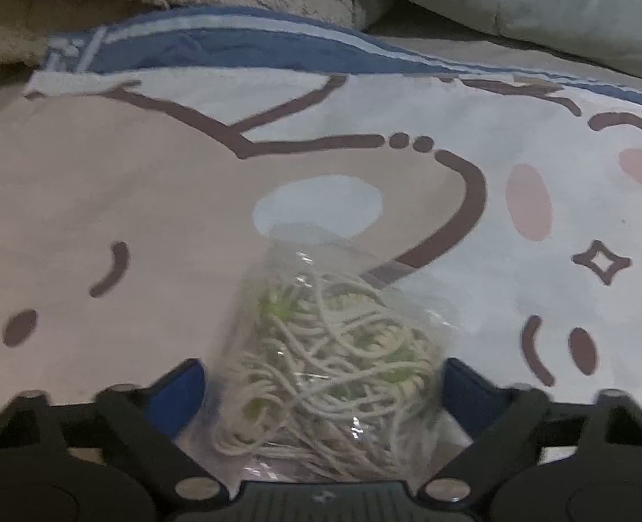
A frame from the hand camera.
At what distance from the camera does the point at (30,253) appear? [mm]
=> 188 mm
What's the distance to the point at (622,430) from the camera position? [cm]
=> 7.2 cm
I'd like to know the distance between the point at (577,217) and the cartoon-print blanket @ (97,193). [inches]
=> 10.7 in
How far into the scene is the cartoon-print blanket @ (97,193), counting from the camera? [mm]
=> 219 mm
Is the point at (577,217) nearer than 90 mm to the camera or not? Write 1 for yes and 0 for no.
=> 0
